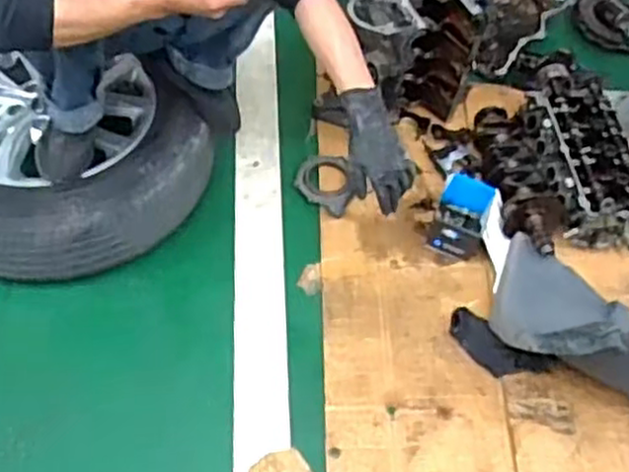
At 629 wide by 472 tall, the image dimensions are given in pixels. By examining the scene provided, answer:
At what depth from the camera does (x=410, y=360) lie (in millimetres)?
1474

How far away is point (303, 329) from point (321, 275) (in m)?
0.130

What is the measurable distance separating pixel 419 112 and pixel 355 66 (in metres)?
0.759

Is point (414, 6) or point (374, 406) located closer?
point (374, 406)

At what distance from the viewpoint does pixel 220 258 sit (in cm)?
157.5

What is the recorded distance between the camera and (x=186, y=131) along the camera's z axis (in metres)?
1.519

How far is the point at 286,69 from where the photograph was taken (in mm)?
1898

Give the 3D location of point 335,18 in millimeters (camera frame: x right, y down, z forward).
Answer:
(33, -336, 1147)

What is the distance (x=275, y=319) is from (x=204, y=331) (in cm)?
14.0

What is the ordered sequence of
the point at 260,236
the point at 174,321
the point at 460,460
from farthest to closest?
the point at 260,236
the point at 174,321
the point at 460,460

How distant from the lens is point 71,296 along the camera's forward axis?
1495mm

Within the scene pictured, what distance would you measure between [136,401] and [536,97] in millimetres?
1195

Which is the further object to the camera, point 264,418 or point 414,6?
point 414,6

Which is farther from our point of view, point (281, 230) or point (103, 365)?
point (281, 230)

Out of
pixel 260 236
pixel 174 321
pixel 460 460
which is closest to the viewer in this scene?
pixel 460 460

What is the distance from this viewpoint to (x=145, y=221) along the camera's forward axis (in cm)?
147.4

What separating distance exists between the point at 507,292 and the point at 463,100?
542 mm

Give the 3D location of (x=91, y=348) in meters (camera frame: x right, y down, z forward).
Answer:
(-0.421, 0.212, 1.442)

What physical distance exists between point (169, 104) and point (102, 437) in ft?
2.237

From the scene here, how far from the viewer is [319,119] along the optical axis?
1845 millimetres

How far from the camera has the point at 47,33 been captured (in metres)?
1.058

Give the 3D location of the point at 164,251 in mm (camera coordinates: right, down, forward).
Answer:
(-308, 31, 1562)

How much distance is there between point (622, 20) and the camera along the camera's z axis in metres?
2.217
